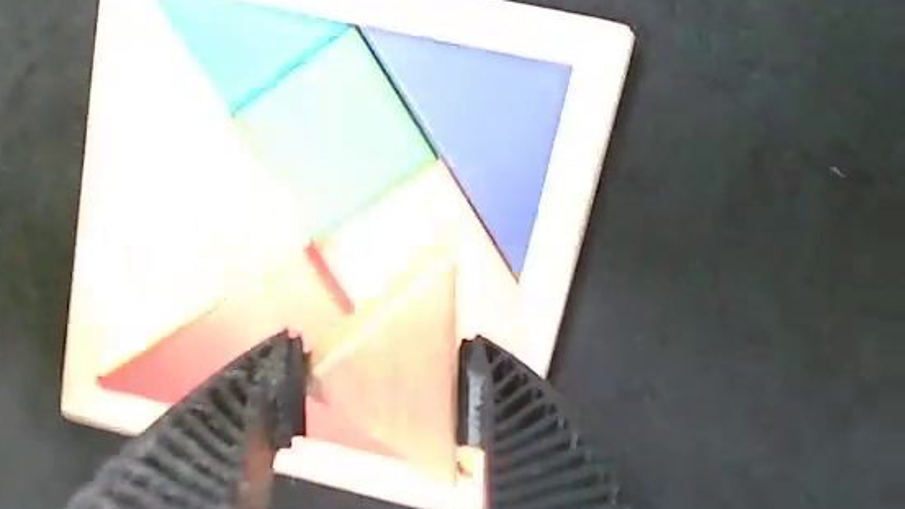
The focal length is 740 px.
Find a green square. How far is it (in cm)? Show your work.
Position in the image: (333, 131)
Edges: (293, 73), (378, 197)
Size in the image = √((378 - 293)² + (197 - 73)²) = 150 px
Real size ≈ 3.6 cm
Distance = focal length × real size / size in the image = 740 × 3.6 / 150 = 17.8 cm
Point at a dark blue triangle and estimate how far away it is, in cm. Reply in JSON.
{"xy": [485, 107], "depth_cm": 16.9}
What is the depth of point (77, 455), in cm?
21.2
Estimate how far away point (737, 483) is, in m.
0.188
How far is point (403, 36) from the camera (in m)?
0.170
